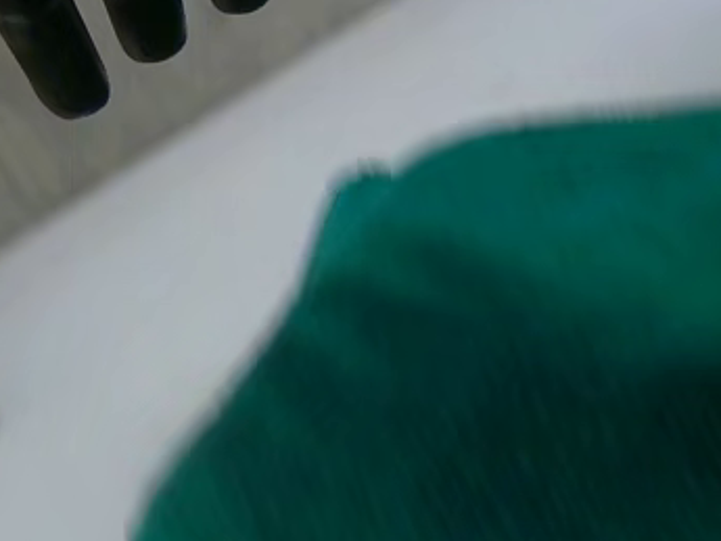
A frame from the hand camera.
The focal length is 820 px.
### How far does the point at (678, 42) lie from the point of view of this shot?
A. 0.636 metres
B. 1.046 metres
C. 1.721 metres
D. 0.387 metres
D. 0.387 metres

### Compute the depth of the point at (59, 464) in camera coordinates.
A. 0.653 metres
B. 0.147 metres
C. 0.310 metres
C. 0.310 metres

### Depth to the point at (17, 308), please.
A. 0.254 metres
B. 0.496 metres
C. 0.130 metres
B. 0.496 metres

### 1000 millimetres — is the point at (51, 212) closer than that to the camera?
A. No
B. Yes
B. Yes

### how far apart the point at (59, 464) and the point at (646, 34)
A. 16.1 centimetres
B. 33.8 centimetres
B. 33.8 centimetres

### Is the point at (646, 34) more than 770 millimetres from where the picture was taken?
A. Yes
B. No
B. No

